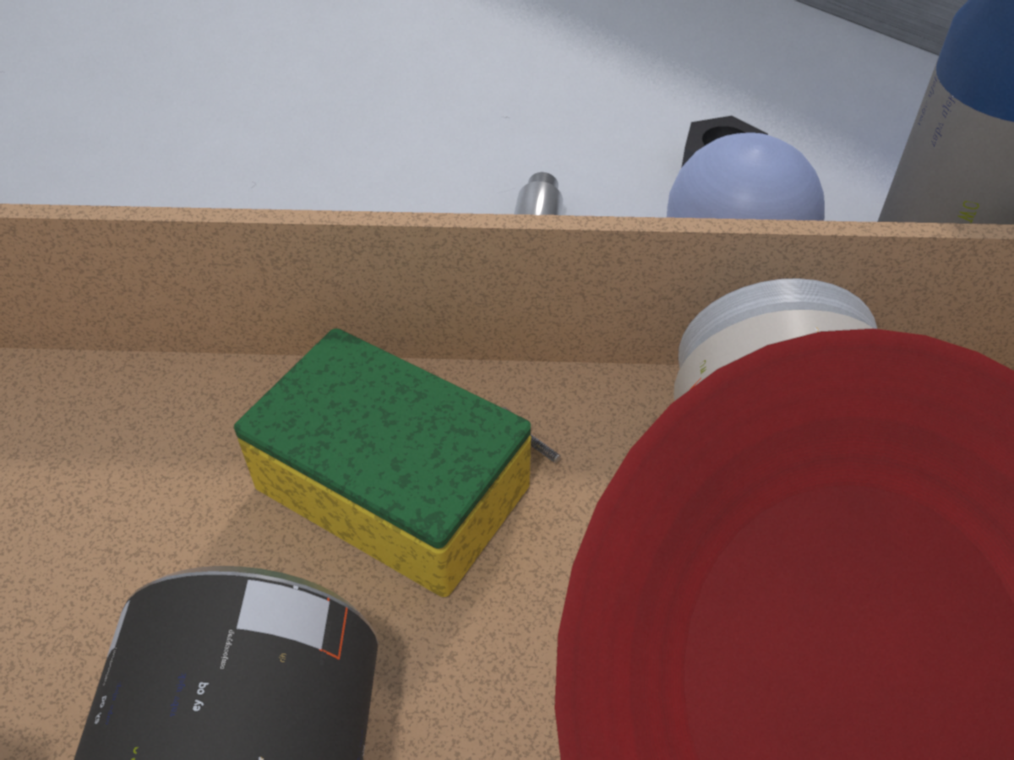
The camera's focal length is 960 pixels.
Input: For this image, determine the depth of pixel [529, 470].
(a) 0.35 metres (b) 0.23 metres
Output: (a)
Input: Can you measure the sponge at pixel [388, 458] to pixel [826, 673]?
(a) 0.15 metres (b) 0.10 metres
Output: (a)
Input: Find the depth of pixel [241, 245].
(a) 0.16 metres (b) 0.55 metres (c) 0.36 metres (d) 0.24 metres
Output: (c)
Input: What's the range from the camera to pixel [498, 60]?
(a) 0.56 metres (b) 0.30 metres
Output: (a)
